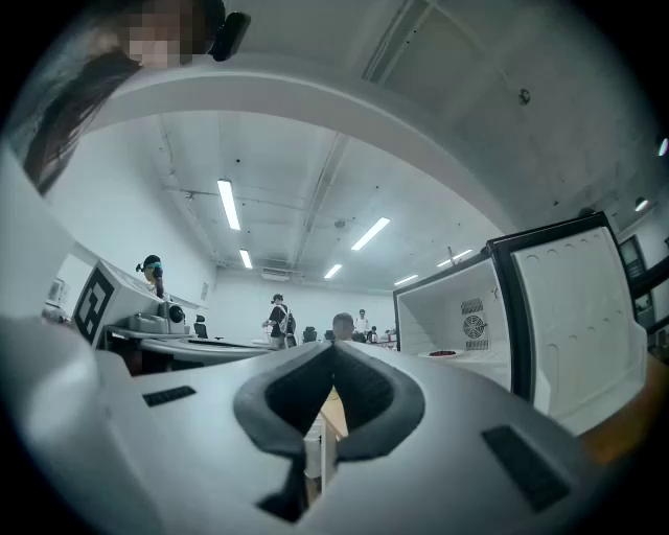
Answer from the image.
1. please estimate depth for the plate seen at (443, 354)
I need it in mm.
It's 403 millimeters away.
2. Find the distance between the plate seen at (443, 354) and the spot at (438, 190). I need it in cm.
Around 346.9 centimeters.
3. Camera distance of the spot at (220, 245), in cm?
Around 421.9 centimeters.
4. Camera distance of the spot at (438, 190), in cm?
Around 274.2 centimeters.
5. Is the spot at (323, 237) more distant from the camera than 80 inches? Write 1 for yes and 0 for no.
1
